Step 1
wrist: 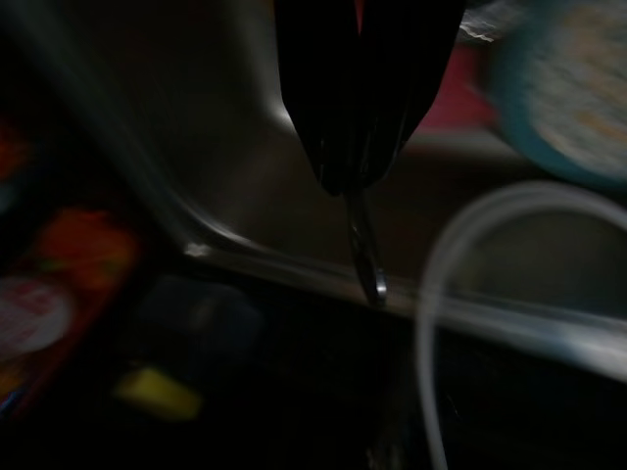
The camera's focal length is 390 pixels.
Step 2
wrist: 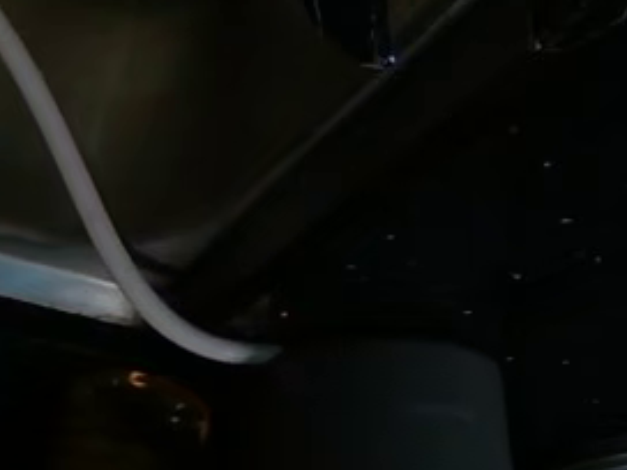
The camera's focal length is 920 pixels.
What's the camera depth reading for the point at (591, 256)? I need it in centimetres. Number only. 34.2
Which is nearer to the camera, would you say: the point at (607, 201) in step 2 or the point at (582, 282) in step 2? point at (607, 201) in step 2
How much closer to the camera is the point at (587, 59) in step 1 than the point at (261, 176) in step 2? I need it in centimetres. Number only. 15.1
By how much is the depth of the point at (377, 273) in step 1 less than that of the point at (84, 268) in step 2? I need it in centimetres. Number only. 32.3
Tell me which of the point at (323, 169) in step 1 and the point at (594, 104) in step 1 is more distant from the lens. point at (594, 104) in step 1
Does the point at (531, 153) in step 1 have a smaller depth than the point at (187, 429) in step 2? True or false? true
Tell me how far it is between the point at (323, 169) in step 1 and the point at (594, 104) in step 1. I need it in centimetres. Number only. 24.5
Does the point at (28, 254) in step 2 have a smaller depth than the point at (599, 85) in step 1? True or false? false
